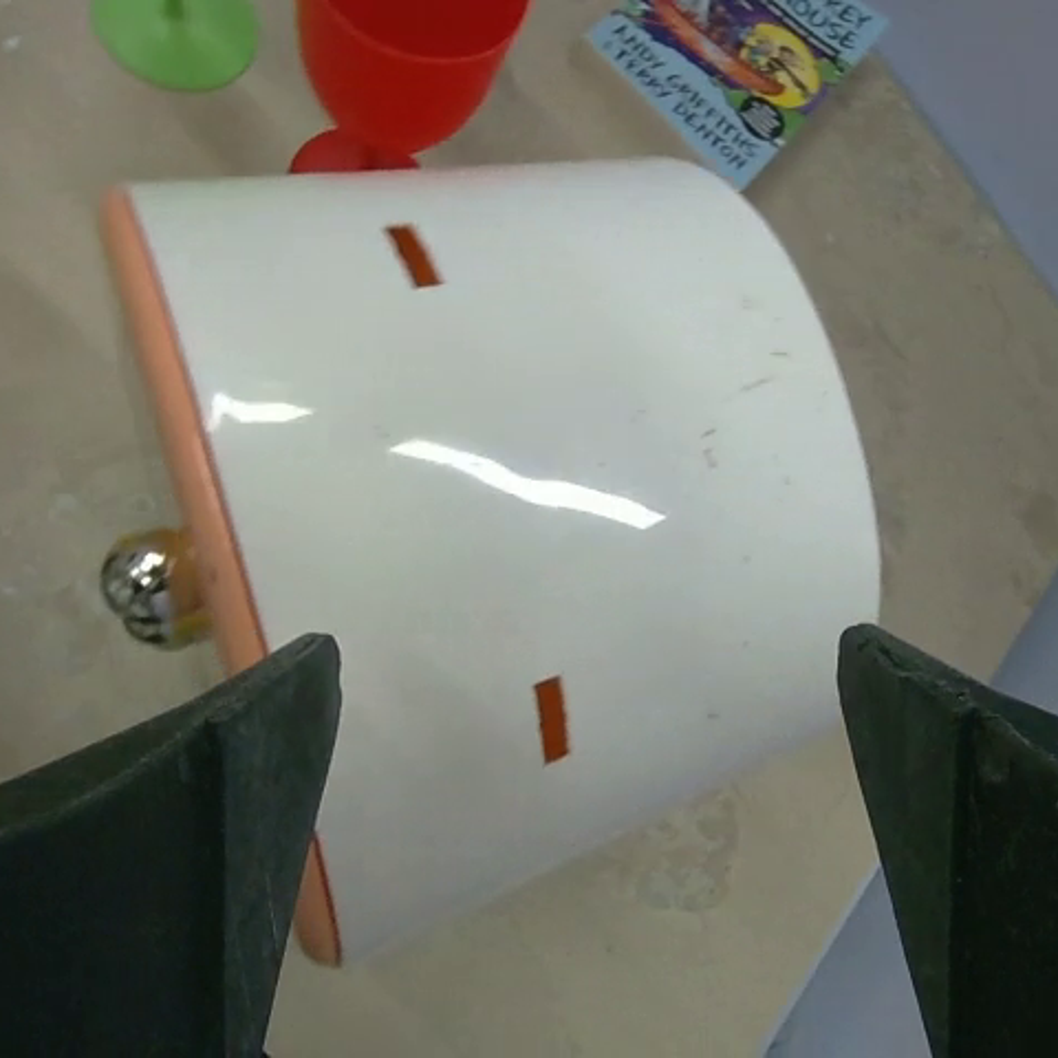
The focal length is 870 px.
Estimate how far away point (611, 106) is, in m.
0.516
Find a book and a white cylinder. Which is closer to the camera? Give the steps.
Book: pixel (735, 71), depth ≈ 53.2 cm
White cylinder: pixel (527, 441), depth ≈ 20.6 cm
Depths: 20.6 < 53.2
Closer to the camera: white cylinder
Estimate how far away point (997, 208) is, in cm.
63.3
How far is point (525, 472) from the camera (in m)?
0.204
